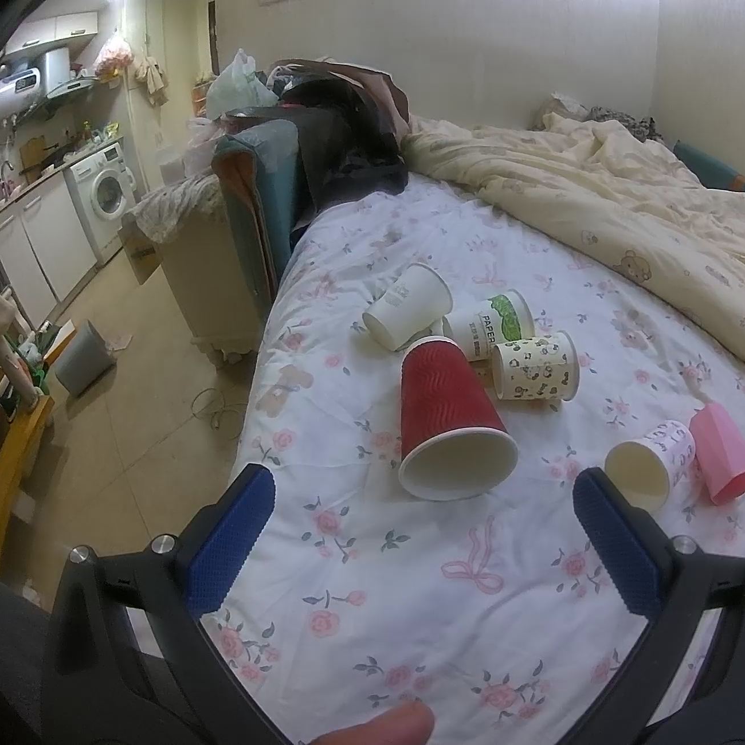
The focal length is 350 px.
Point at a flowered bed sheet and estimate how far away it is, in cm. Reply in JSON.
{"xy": [398, 579], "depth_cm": 22.1}
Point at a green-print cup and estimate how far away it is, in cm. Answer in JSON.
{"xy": [493, 324], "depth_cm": 34.5}
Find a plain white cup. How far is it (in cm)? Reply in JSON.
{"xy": [407, 316], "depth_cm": 35.8}
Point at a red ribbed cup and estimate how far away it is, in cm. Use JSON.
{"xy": [447, 419], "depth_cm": 23.2}
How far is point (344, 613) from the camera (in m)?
0.19
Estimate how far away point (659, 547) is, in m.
0.06
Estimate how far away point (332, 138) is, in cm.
73.2
